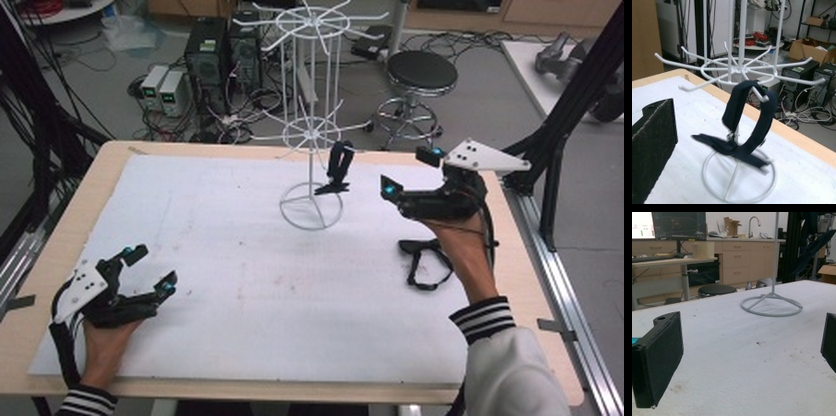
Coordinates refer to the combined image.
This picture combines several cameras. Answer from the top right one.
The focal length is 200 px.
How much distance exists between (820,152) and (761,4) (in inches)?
101.91

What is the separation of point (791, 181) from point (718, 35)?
2.328 metres

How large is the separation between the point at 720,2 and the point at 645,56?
40.75 inches

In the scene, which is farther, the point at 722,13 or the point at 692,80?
the point at 722,13

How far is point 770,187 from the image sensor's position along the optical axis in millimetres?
343

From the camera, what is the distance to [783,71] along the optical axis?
1.614m

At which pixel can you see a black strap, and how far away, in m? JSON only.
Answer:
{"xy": [745, 124], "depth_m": 0.493}

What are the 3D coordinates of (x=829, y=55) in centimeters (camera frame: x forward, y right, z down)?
(227.7, 109.7, -54.3)

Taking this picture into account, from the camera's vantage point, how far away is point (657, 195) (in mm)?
327

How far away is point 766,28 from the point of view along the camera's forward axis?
326.5 centimetres

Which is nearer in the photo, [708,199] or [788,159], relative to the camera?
[708,199]

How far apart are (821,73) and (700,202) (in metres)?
1.565

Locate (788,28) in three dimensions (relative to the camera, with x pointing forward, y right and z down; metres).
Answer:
(3.232, 0.889, -1.203)

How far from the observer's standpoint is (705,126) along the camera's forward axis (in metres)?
0.483

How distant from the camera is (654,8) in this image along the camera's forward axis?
6.095 feet

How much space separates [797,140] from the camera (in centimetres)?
47.9

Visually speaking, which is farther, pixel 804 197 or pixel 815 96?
pixel 815 96

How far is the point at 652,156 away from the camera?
0.075 m
